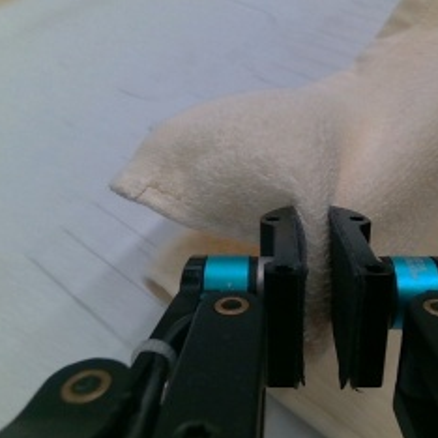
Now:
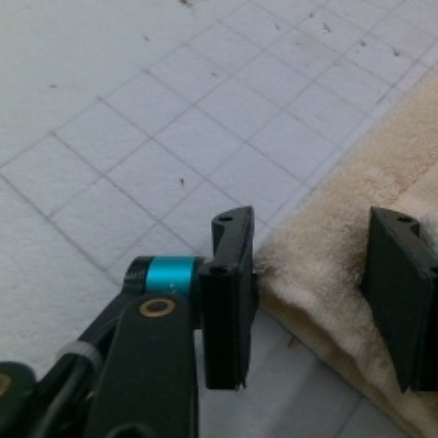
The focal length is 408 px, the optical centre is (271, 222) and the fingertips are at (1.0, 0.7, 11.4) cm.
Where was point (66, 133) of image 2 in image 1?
[74, 229]
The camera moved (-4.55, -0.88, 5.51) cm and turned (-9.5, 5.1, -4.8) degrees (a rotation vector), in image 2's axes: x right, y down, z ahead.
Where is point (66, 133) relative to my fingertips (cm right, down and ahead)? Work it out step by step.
Same point in image 1: (74, 229)
Lens distortion: small
Without the rotation = (74, 229) rotated by (9.5, -5.1, 4.8) degrees = (27, 140)
Disparity in x = 27 − 66 = -39 px
Pixels from centre = 27 − 271 = -244 px
Depth = (focal length × move right − pixels from centre × move ahead) / disparity = (408 × (-4.55) − (-244) × 5.51) / (-39) = (-1856.4 − (-1344.44)) / (-39) = -511.96 / (-39) = 13.1 cm
Right of the camera = (x − centre x) × depth / focal length = (66 − 271) × 13.1 / 408 = -6.6 cm
Down from the camera = (y − centre y) × depth / focal length = (133 − 222) × 13.1 / 408 = -2.9 cm
From the fingertips = (right, down, depth) − fingertips = (-6.6, -2.9, 13.1) − (1.0, 0.7, 11.4) = (-7.6, -3.6, 1.7) cm
Between the fingers? no
